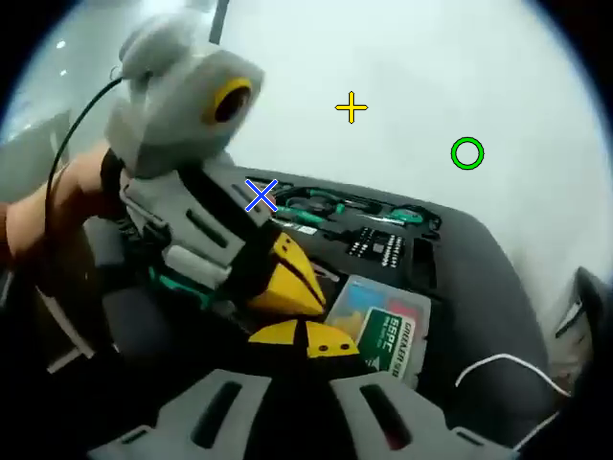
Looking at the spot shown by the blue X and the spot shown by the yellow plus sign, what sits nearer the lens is the spot shown by the blue X.
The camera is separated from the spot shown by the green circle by 42.8 centimeters.
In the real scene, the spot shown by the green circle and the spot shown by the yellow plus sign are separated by 40.2 centimeters, point to point.
